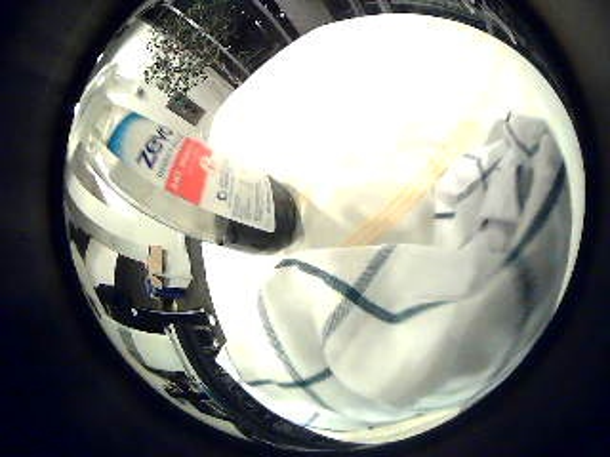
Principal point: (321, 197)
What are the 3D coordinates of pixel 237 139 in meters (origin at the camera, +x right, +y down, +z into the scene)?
(-0.197, -0.109, 0.286)

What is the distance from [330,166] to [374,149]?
1.72 inches

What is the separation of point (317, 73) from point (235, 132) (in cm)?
24.4

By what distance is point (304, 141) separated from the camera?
0.17m

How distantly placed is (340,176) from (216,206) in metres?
0.10

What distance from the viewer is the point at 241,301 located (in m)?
0.13

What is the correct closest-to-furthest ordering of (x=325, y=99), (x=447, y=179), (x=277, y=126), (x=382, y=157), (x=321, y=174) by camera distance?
(x=447, y=179) → (x=382, y=157) → (x=321, y=174) → (x=325, y=99) → (x=277, y=126)

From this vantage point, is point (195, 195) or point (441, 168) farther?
point (441, 168)

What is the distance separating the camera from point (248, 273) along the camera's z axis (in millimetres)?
135

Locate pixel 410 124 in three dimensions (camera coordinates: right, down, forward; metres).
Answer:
(0.081, -0.059, 0.114)

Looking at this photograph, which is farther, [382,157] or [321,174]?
[321,174]

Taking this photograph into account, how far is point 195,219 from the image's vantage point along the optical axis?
6.1 centimetres

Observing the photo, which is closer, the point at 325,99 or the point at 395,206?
the point at 395,206

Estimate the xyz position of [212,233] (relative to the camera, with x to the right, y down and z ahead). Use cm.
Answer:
(-6.9, 2.8, 7.2)

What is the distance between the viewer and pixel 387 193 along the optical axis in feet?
0.34

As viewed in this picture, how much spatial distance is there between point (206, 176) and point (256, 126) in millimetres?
239

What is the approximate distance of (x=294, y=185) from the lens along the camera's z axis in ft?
0.49

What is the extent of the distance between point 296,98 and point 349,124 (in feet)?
0.49

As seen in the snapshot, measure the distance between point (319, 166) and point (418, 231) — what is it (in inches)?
4.11

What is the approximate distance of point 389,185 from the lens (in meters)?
0.10

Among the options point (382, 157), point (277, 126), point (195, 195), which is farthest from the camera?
point (277, 126)

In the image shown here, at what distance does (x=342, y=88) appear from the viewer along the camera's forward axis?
18.3 cm

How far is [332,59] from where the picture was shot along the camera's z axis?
251 millimetres
